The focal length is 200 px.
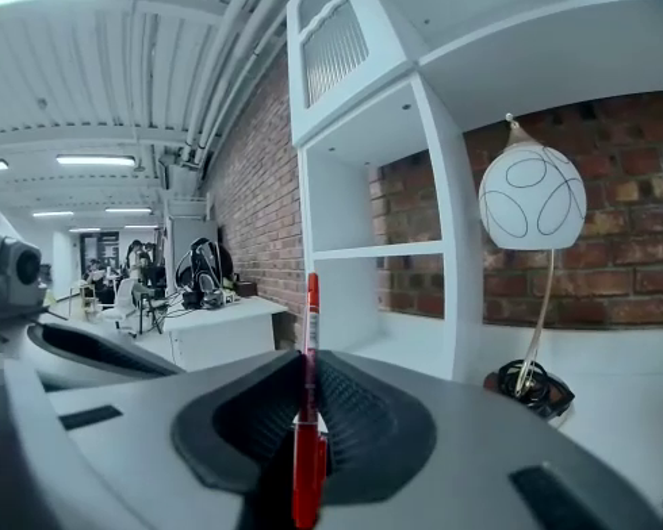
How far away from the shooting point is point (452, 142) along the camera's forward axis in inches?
10.61

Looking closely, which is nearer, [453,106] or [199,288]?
[453,106]

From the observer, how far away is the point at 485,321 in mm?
439

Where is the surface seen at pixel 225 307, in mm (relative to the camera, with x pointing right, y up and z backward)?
(-606, -253, -1074)

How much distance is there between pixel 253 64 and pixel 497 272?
6.670 feet

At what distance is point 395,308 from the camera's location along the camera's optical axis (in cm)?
63.1

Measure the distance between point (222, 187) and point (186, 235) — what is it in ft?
2.405

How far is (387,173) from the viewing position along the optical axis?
1.973ft

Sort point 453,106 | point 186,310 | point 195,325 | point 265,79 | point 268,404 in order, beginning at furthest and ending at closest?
point 265,79 > point 186,310 > point 195,325 > point 453,106 > point 268,404

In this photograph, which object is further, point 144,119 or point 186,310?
point 144,119

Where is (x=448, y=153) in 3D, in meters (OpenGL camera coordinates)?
(0.164, 0.150, -0.240)

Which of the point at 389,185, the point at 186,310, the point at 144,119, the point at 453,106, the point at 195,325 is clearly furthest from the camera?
the point at 144,119

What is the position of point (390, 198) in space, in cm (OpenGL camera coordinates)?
(18.5, 20.6, -60.6)

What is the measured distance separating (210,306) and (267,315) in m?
0.336

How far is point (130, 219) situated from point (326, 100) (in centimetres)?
507.3

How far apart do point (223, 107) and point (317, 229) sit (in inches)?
79.55

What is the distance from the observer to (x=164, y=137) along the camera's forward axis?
1971 mm

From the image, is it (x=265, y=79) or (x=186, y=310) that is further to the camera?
(x=265, y=79)

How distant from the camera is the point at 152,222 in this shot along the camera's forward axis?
3396 mm

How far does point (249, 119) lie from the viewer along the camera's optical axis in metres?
1.445

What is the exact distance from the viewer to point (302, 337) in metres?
1.048

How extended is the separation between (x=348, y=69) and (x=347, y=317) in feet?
1.713

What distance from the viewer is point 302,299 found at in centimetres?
101.8
